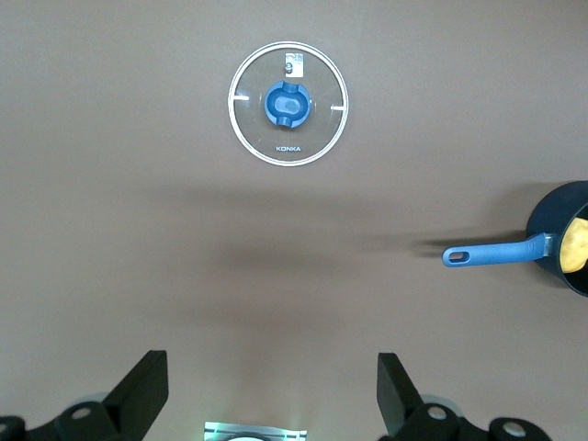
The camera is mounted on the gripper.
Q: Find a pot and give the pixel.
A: 551,225
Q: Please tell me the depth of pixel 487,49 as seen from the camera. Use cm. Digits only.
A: 49.7
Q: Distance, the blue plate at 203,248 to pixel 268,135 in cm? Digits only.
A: can't see any blue plate
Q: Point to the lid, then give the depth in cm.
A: 288,104, 46.6 cm
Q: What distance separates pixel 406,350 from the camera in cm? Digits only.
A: 63.0
